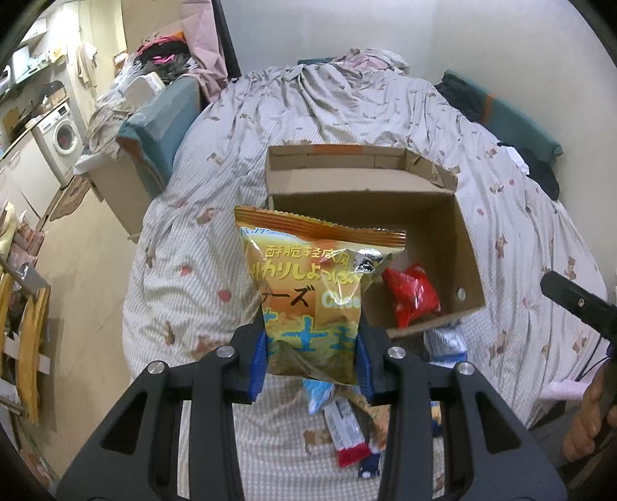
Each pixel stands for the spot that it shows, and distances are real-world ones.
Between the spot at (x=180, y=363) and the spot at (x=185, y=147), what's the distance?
48.8 centimeters.
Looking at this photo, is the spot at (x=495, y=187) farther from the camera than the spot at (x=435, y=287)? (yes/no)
Yes.
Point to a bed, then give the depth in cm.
(x=185, y=239), 40.7 centimeters
